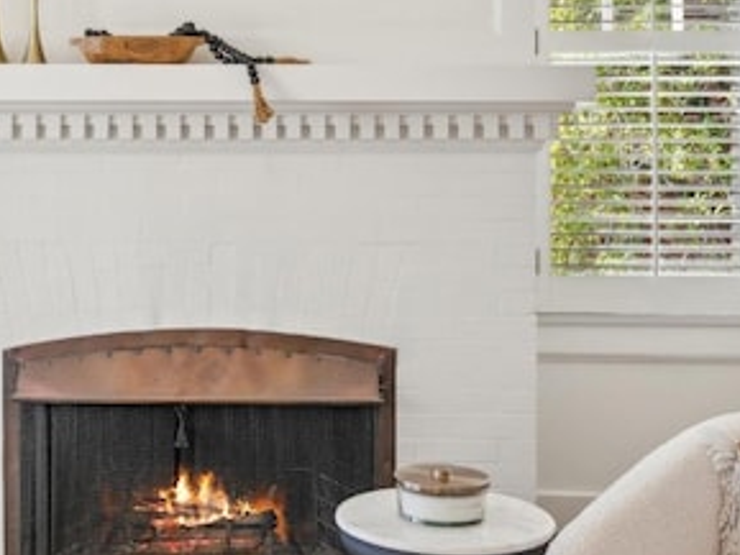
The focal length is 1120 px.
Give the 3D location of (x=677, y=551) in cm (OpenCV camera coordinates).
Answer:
(56, 51, 226)

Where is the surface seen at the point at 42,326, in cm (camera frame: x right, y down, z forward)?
(-93, 14, 310)

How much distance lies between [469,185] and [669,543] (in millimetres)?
1286

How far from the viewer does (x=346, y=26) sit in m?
3.24

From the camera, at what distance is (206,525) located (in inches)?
127

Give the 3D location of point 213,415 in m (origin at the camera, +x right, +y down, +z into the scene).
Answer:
(-0.44, 0.39, 3.18)

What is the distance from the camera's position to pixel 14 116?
3.00 m

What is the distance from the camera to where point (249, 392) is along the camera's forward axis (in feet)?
10.3

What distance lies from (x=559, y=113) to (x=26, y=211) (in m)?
1.52

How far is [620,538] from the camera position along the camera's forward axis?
2.20 metres

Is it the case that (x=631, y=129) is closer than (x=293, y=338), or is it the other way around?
(x=293, y=338)

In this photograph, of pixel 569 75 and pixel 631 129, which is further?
pixel 631 129

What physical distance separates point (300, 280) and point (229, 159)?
396 mm

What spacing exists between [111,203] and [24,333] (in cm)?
45

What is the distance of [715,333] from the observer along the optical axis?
3.99 m

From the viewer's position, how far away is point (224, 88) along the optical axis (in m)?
3.01

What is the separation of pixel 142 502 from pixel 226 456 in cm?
28

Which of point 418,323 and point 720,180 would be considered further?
point 720,180

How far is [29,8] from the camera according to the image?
3.11 meters

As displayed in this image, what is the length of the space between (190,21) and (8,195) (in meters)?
0.72

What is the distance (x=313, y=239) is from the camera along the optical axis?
3193 mm
